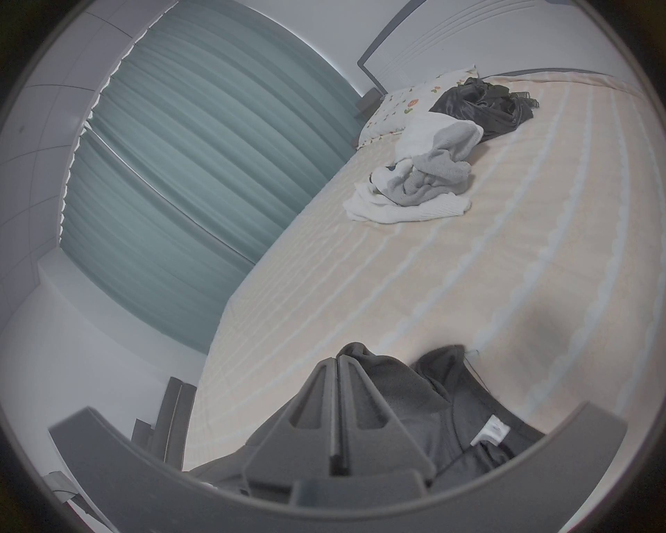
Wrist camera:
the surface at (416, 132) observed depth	31.4 cm
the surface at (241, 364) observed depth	51.0 cm
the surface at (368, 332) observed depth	24.6 cm
